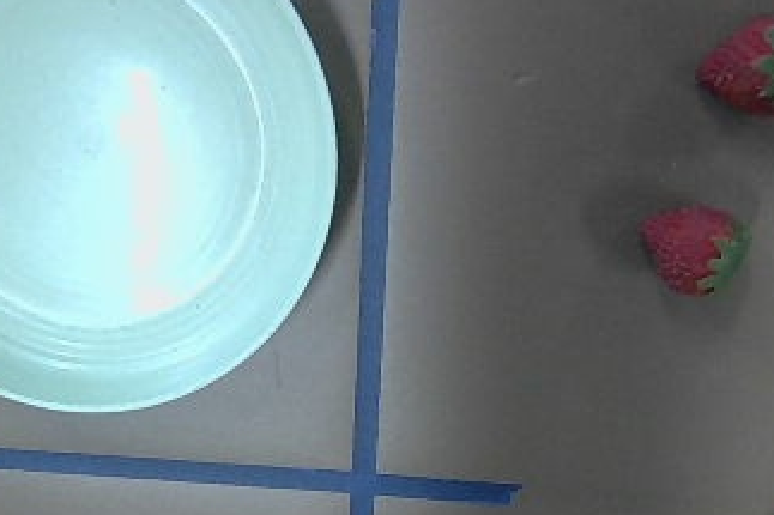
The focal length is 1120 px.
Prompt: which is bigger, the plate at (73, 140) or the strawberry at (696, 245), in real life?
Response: The plate

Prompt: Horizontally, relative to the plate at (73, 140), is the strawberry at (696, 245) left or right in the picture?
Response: Right

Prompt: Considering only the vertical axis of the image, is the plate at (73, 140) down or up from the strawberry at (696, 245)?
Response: Up

